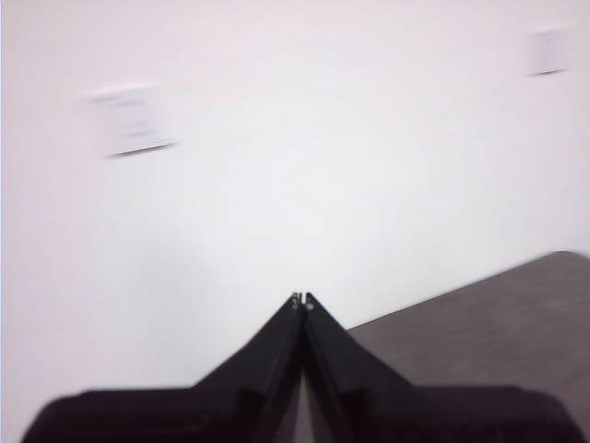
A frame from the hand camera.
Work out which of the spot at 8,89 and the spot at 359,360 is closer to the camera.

The spot at 359,360

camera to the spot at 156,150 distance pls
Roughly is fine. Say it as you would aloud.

Seven hundred twenty millimetres

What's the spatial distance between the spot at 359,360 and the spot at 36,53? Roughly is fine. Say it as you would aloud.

Seven hundred fifty-six millimetres

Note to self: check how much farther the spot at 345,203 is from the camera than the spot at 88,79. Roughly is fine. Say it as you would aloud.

One hundred seventy-one millimetres

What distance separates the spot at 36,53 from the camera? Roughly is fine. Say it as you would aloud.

Six hundred forty-six millimetres

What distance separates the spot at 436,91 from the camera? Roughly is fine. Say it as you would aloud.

Eight hundred sixty millimetres

